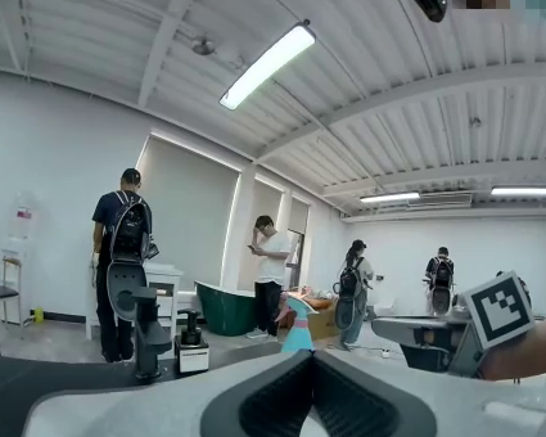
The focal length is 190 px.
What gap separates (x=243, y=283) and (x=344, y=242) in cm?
295.3

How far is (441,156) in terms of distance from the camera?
227.7 centimetres

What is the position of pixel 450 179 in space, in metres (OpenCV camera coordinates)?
(2.749, -0.772, 2.347)

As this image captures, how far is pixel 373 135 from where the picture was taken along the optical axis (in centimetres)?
244.5

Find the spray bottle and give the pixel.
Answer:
[298, 332]

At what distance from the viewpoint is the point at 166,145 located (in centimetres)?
285.8

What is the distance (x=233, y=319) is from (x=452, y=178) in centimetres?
394.7

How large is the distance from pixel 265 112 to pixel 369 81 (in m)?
1.35

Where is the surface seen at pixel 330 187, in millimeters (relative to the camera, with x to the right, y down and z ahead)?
(1261, -730, 4227)

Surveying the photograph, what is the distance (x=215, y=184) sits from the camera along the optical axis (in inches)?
129.59

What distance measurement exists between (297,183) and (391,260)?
2.79m

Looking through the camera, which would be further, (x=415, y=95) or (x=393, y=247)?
(x=393, y=247)

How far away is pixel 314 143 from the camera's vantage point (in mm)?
2982

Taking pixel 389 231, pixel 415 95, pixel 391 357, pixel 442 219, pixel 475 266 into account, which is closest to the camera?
pixel 415 95

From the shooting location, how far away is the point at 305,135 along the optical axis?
8.382ft

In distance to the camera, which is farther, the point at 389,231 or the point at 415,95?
the point at 389,231

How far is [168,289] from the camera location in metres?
2.15

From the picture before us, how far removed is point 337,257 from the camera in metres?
4.68
